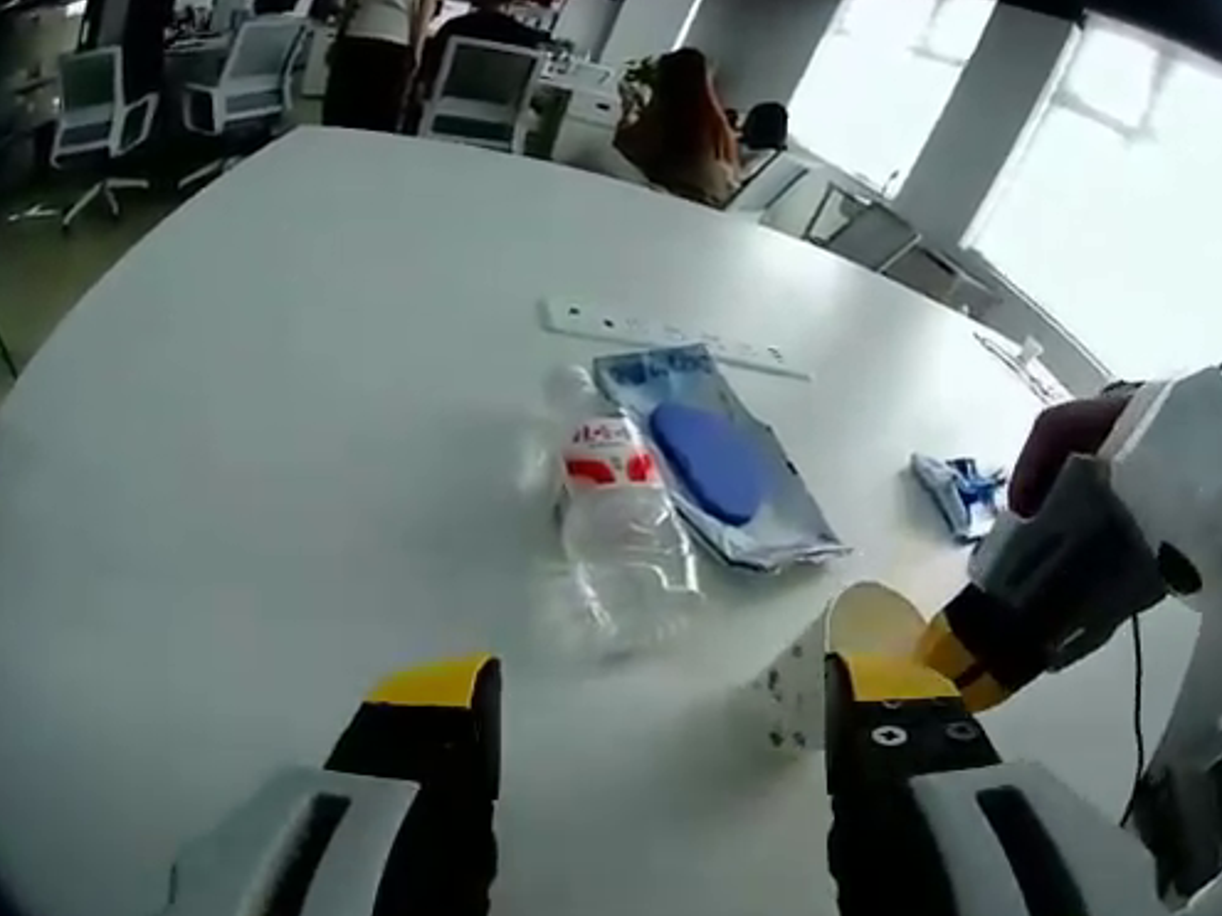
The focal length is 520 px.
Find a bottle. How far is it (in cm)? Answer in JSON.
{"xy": [630, 581], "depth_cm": 23.6}
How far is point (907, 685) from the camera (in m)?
0.086
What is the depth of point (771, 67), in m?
4.082
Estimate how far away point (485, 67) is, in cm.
176.4
